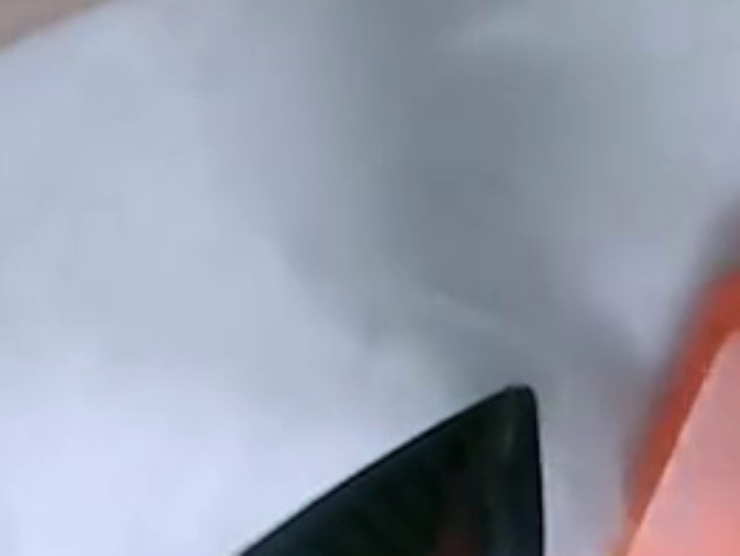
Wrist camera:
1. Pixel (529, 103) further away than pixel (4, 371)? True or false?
False
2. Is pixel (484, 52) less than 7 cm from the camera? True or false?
False
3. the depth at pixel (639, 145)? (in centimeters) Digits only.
10.6
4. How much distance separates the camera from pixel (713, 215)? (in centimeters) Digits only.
10.8
